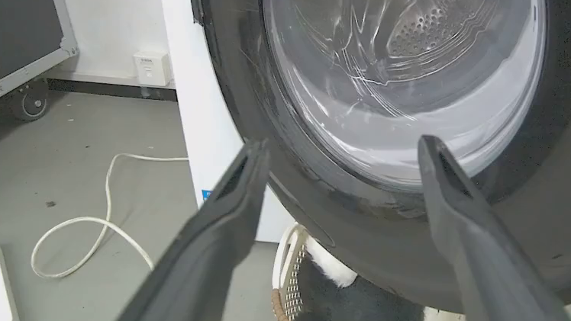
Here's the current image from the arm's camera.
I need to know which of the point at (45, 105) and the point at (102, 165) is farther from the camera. point at (45, 105)
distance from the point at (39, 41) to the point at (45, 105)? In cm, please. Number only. 20.7
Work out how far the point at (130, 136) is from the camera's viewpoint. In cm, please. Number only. 110.6
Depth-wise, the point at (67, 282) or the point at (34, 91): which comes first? point at (67, 282)
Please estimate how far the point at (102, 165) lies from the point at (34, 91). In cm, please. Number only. 38.8
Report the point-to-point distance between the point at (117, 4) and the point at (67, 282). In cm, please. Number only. 78.1
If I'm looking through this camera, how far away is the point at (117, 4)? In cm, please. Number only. 112.9
